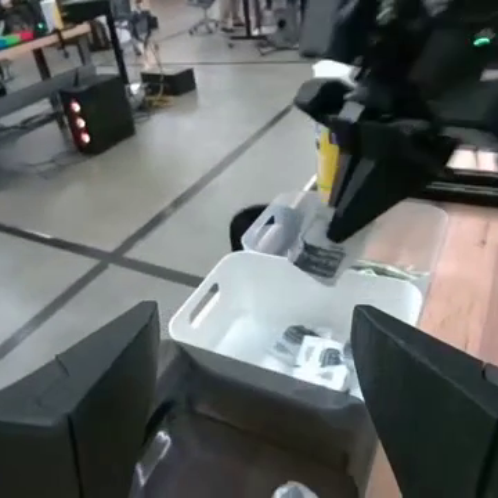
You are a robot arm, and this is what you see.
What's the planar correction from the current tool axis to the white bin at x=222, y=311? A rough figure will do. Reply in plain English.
Shift 13 millimetres to the left and 160 millimetres down.
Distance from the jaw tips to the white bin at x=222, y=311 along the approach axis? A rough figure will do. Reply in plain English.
Still 319 millimetres.
